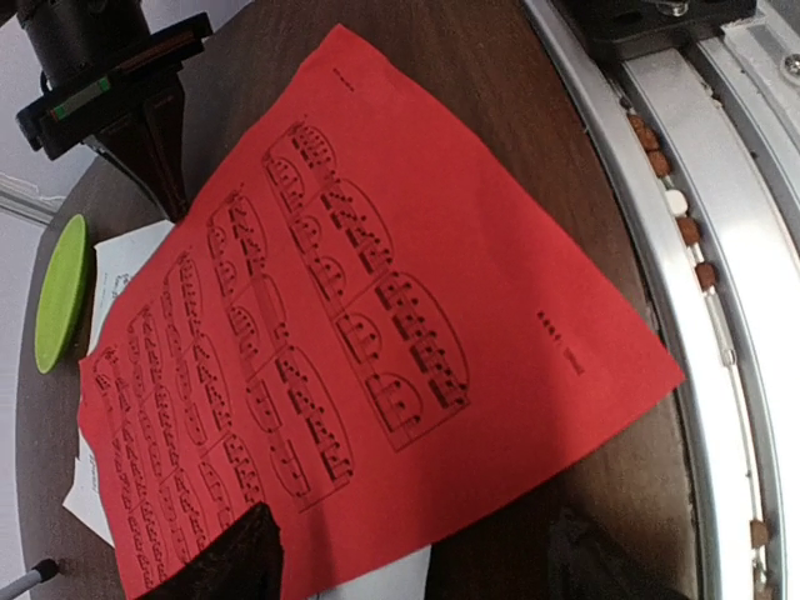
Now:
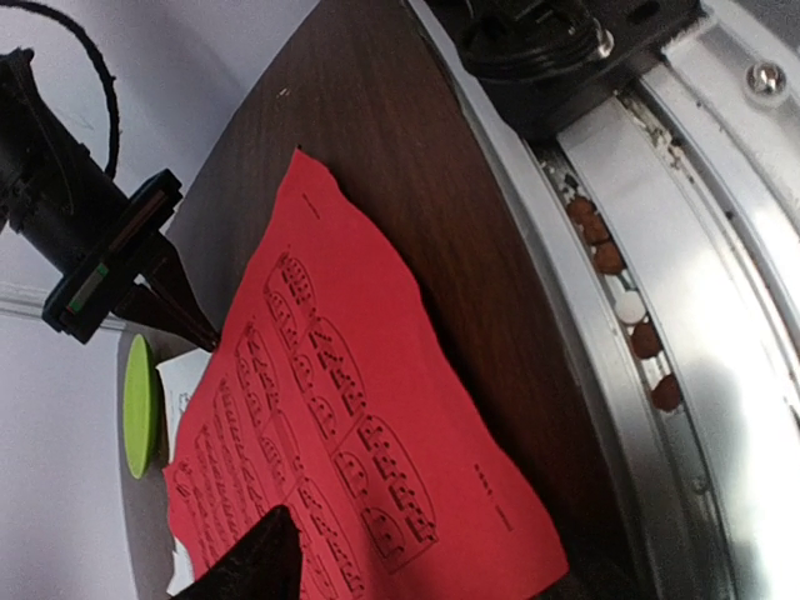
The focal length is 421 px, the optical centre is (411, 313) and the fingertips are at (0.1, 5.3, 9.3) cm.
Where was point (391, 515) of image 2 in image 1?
[409, 379]
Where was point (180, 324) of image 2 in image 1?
[157, 176]
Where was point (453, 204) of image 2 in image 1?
[515, 95]
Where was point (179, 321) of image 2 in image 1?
[157, 172]
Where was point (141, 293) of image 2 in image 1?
[134, 125]
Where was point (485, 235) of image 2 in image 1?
[547, 123]
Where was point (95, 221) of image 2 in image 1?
[116, 31]
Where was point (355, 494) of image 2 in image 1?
[361, 359]
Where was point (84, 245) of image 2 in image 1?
[90, 56]
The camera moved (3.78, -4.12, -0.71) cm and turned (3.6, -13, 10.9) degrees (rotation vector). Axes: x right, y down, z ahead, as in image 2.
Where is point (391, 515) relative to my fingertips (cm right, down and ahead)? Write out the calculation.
Same point in image 1: (409, 379)
Lens distortion: large, but it has little effect on this depth
Without the rotation = (409, 379) rotated by (-3.6, 13, -10.9) degrees = (522, 398)
Shift in x = 522 − 391 = 131 px
Pixels from centre = 522 − 411 = 111 px
Depth = (focal length × move right − pixels from centre × move ahead) ÷ shift = (421 × 3.78 − 111 × (-0.71)) ÷ 131 = (1591.38 − (-78.81)) ÷ 131 = 1670.19 ÷ 131 = 12.7 cm
Right of the camera ≈ -0.6 cm
Down from the camera ≈ 6.6 cm
From the fingertips = (right, down, depth) − fingertips = (-0.6, 6.6, 12.7) − (0.1, 5.3, 9.3) = (-0.7, 1.3, 3.4) cm
Between the fingers? no
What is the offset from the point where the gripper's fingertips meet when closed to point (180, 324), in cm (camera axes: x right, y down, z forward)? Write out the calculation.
Same point in image 1: (157, 176)
Lens distortion: too large to triangulate
Estimated depth ≈ 21.5 cm
Right of the camera ≈ -13.1 cm
Down from the camera ≈ 0.6 cm
From the fingertips = (right, down, depth) − fingertips = (-13.1, 0.6, 21.5) − (0.1, 5.3, 9.3) = (-13.2, -4.7, 12.2) cm
Between the fingers? no
